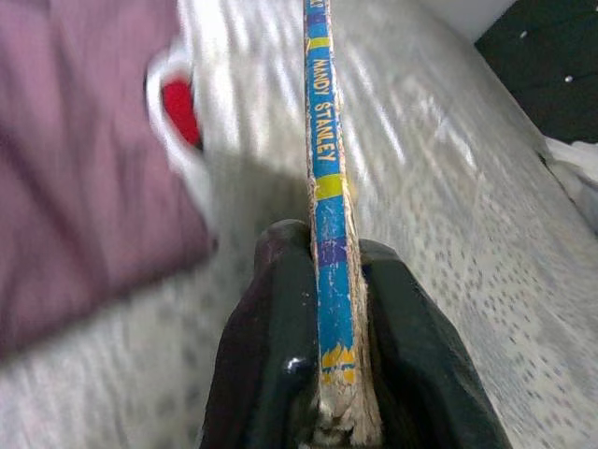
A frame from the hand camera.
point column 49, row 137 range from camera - 0.129 m.
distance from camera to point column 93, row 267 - 0.135 m.
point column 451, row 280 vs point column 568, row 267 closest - Point column 451, row 280.
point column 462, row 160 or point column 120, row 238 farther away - Point column 462, row 160.
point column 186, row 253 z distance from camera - 0.173 m.
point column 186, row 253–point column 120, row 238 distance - 0.034 m.
